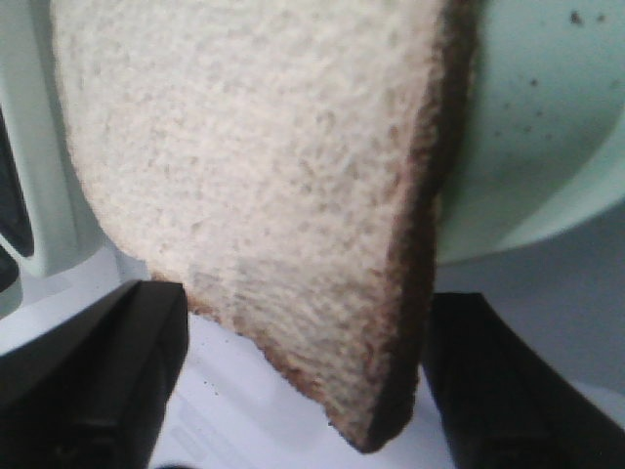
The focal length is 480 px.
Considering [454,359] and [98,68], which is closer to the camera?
[454,359]

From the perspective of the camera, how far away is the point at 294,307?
0.111 metres

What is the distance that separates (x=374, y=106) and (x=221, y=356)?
7.18 inches

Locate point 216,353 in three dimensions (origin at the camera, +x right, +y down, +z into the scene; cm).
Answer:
(-4.8, 6.9, 23.8)

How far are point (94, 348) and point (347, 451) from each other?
0.445 ft

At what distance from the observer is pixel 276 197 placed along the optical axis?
4.27 inches

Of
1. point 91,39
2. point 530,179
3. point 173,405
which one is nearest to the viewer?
point 530,179

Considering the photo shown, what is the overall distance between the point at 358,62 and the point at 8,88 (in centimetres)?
13.3

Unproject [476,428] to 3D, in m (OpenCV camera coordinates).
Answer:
(0.026, 0.034, 0.076)

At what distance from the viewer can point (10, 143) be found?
16.7 centimetres

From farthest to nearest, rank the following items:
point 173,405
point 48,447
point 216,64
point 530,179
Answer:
point 173,405 > point 216,64 > point 530,179 > point 48,447

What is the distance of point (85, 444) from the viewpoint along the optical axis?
71mm

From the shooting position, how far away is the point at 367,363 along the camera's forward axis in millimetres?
98

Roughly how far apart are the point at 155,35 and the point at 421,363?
10.5 cm

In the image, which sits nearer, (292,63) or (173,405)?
(292,63)

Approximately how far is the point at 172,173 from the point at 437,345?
0.277 feet

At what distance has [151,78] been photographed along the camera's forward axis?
131 millimetres

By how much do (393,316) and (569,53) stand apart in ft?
0.190

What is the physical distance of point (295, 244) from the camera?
106 mm

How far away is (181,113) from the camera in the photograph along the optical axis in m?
0.127

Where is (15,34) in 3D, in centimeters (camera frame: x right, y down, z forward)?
(-9.7, -5.8, 15.6)

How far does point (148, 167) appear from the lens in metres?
0.143

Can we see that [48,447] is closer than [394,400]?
Yes
